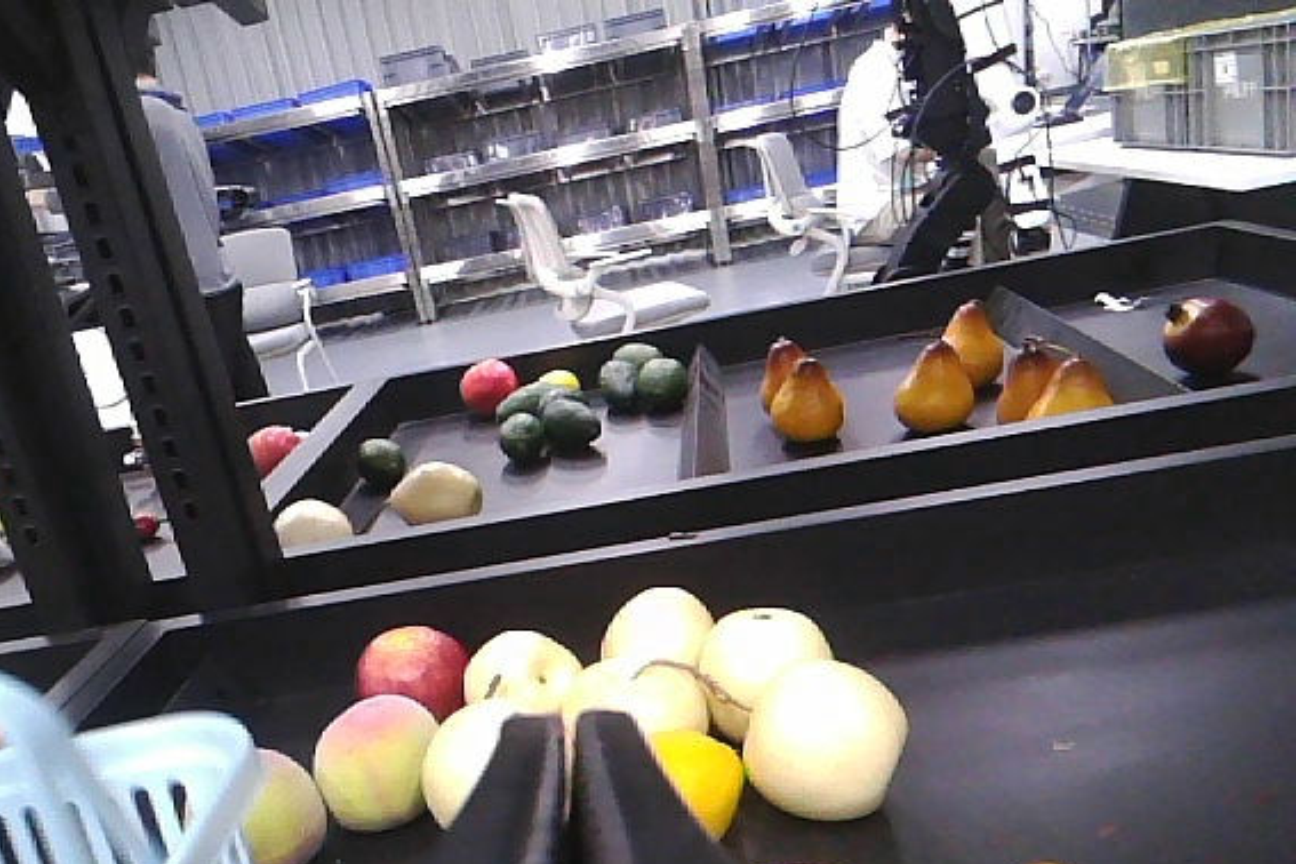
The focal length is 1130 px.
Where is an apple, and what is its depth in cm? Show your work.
Location: (1208, 330)
Endpoints: (1209, 298), (1209, 376)
Span in the image = 376 − 298 = 78 px
Physical span ≈ 7.4 cm
Distance from the camera = focal length × physical span / span in the image = 1130 × 7.4 / 78 = 107.2 cm
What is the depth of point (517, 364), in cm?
159.3
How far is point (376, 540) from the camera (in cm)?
94.2
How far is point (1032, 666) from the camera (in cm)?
69.0
